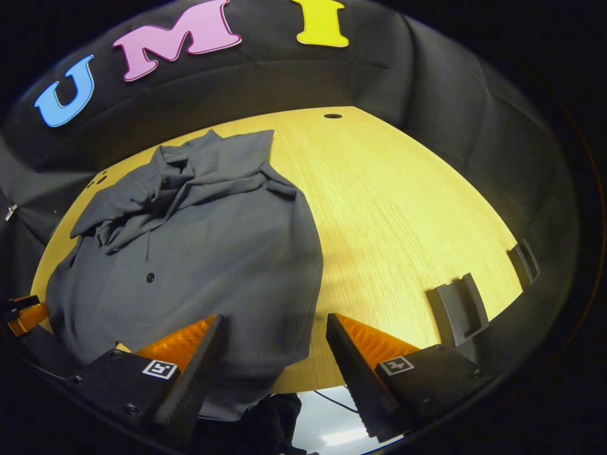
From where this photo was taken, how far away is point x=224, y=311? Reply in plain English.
The picture puts point x=224, y=311 at a depth of 15.8 centimeters.
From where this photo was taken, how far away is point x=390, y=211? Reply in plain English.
The picture puts point x=390, y=211 at a depth of 23.8 centimeters.
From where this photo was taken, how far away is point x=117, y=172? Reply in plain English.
The picture puts point x=117, y=172 at a depth of 46.0 centimeters.
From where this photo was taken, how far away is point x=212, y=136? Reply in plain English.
The picture puts point x=212, y=136 at a depth of 44.4 centimeters.
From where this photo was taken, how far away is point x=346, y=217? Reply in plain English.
The picture puts point x=346, y=217 at a depth of 23.6 centimeters.
